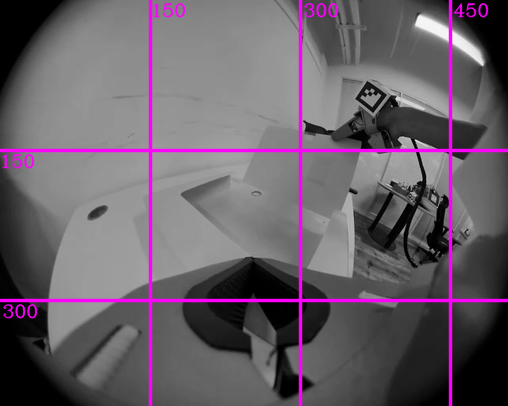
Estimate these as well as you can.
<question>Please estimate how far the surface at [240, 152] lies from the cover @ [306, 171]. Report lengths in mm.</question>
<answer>474 mm</answer>
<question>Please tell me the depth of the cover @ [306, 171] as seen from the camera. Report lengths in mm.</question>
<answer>321 mm</answer>
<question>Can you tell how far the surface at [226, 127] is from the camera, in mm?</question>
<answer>536 mm</answer>
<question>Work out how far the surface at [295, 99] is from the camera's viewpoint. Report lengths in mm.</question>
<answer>904 mm</answer>
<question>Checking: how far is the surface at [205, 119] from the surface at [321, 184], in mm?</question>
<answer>519 mm</answer>
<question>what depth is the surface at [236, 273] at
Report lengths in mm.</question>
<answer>81 mm</answer>
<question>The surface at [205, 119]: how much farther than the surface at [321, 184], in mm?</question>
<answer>139 mm</answer>
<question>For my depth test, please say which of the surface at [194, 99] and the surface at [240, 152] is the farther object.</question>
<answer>the surface at [240, 152]</answer>
